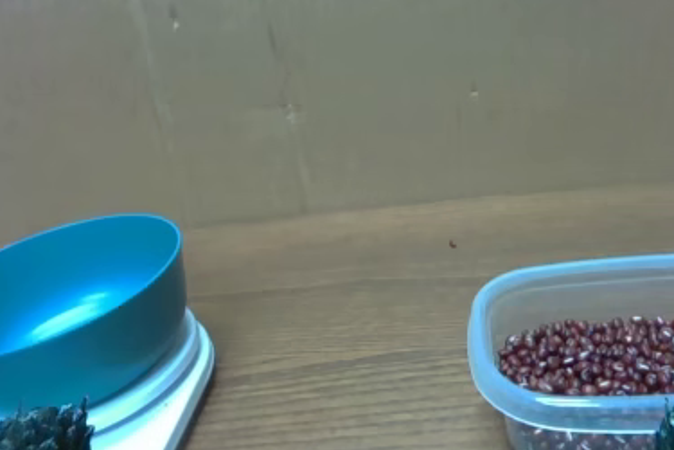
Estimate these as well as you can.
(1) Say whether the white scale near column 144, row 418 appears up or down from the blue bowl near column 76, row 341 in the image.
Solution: down
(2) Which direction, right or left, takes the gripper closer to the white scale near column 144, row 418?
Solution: left
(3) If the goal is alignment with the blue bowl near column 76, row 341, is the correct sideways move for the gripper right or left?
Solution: left
